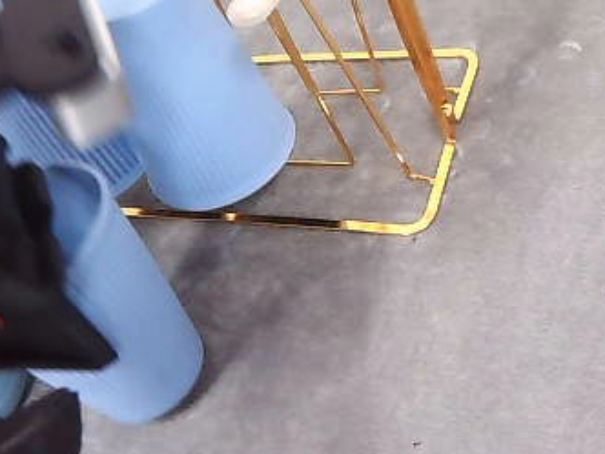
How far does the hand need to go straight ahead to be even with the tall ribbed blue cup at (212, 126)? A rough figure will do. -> Around 11 in
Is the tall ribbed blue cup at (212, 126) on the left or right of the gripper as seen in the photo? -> Left
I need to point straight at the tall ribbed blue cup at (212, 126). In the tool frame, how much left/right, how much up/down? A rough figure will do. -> Left by 3 in, down by 1 in
